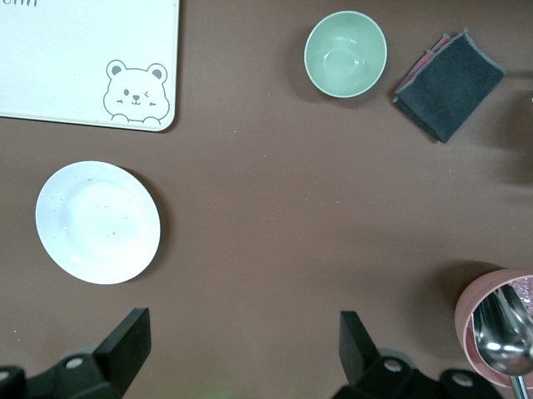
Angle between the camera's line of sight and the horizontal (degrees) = 79
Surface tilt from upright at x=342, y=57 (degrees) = 83
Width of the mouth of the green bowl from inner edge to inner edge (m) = 0.109
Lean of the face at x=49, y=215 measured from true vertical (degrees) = 64
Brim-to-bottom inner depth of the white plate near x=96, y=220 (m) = 0.029
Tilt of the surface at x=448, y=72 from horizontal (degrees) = 5
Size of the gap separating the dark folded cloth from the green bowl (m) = 0.042
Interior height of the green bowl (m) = 0.041
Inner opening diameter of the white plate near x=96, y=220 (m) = 0.211
